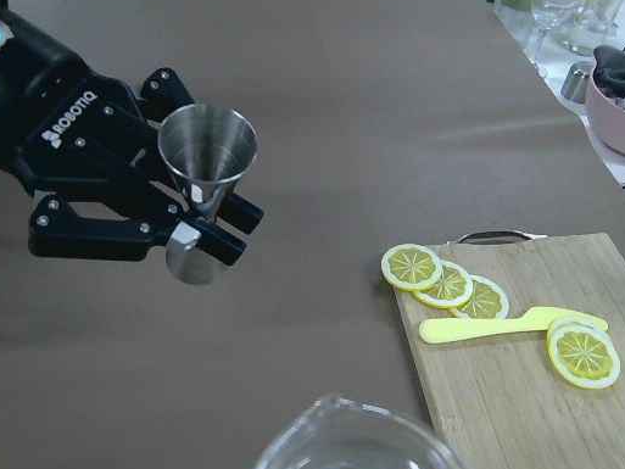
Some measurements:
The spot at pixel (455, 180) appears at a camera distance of 66.8 cm.
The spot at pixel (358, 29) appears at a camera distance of 91.2 cm.
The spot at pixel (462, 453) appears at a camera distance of 42.6 cm.
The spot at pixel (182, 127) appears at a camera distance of 28.5 cm.
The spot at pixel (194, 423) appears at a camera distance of 44.6 cm.
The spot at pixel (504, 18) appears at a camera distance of 105.5 cm.
